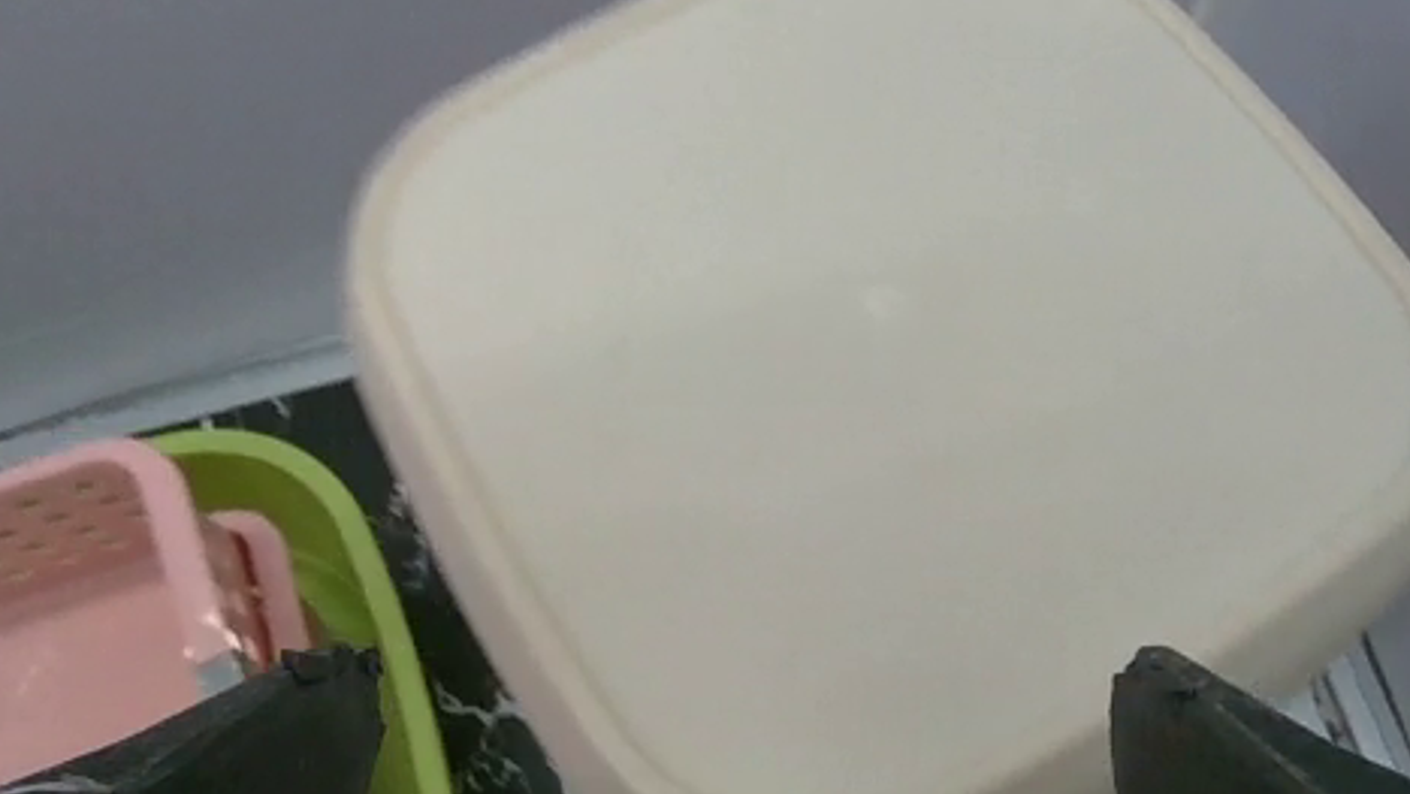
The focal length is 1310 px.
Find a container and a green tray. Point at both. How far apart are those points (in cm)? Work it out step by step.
Container: pixel (910, 360), depth ≈ 23.1 cm
Green tray: pixel (252, 472), depth ≈ 43.3 cm
Gap in the image plane ≈ 20.2 cm
Depth gap = 43.3 − 23.1 = 20.2 cm
Distance = √(gap in the image plane² + depth gap²) = √(20.2² + 20.2²) = 28.6 cm
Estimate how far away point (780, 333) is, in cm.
23.5
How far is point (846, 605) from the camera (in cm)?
21.6
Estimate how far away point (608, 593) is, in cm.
21.9
